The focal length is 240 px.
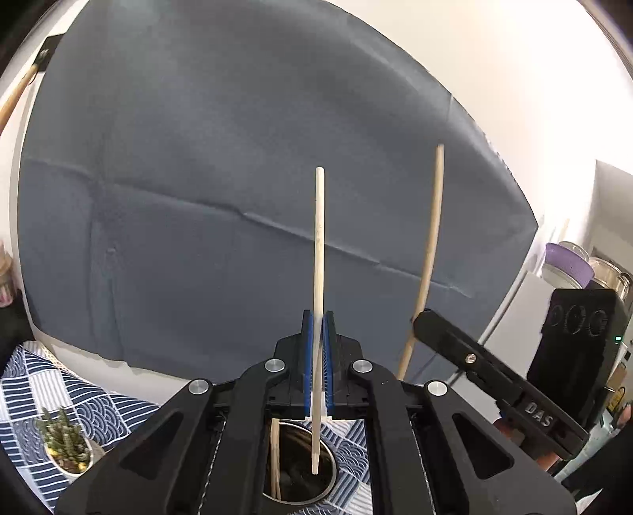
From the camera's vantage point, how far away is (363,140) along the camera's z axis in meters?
0.266

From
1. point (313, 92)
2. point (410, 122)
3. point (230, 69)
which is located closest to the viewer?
point (230, 69)

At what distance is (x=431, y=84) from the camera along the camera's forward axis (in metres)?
0.252

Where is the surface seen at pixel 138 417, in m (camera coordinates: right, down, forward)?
(-0.254, 0.231, 0.222)

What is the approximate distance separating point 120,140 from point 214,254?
0.593 feet

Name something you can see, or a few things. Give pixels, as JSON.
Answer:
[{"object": "dark round holder", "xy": [301, 479]}]

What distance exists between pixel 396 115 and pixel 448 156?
0.113 meters

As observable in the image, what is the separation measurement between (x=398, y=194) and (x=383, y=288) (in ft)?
0.483

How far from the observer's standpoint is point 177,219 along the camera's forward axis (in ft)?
0.777

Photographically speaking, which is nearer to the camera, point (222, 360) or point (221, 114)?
point (221, 114)

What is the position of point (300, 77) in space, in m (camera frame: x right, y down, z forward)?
(-0.015, -0.199, 0.214)

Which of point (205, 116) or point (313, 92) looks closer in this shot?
point (205, 116)

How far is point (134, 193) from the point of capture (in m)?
0.208

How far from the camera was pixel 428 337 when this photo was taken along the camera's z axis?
0.381ft

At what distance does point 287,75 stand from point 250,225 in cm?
17.8

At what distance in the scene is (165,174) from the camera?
214 millimetres

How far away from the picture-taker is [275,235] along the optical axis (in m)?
0.282

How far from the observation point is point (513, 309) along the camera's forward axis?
0.584 meters
